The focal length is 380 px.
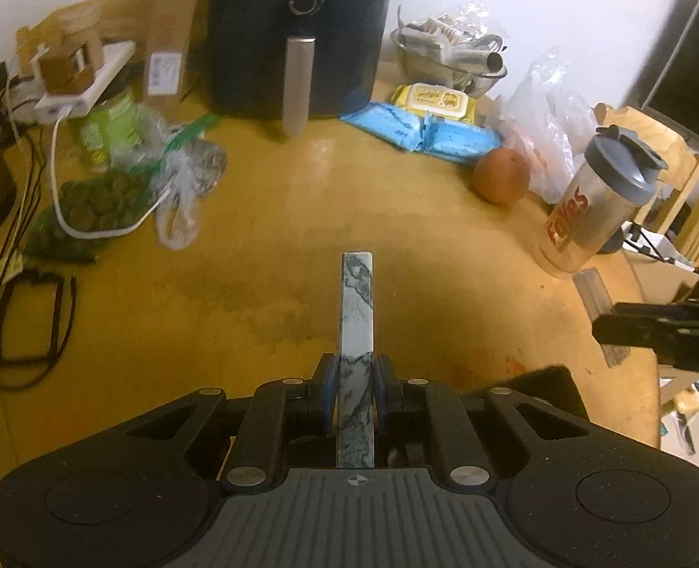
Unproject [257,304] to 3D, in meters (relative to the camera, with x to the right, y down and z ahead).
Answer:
(-0.085, 0.019, 0.341)

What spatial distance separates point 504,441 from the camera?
0.076m

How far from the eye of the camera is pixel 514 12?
0.683 metres

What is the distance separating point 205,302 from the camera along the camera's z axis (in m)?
0.333

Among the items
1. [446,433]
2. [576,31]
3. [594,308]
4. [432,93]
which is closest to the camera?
[446,433]

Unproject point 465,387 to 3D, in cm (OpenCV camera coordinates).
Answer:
(10.6, 9.5, 32.6)

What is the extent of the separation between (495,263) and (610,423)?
0.233 metres

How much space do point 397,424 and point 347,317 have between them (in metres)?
0.065

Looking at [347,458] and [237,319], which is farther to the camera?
[237,319]

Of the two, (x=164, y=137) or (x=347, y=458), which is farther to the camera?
(x=164, y=137)

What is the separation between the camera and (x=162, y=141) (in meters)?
0.401

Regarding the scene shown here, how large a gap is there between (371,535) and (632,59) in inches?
53.60

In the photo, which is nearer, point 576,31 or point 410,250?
point 410,250

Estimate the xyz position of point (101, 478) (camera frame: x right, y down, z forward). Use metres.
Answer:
(-0.047, 0.036, 0.053)

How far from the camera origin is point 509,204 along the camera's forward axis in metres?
0.465

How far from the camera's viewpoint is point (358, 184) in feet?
1.494

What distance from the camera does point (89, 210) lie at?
12.46 inches

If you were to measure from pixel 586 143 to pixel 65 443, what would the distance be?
2.502 feet

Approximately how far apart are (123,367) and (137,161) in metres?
0.249

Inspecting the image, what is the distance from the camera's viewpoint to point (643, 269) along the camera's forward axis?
1.928 feet

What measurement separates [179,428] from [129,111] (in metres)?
0.454

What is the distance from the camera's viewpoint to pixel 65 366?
0.268 m

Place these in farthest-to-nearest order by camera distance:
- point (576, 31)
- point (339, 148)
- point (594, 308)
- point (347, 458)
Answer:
point (576, 31), point (339, 148), point (594, 308), point (347, 458)
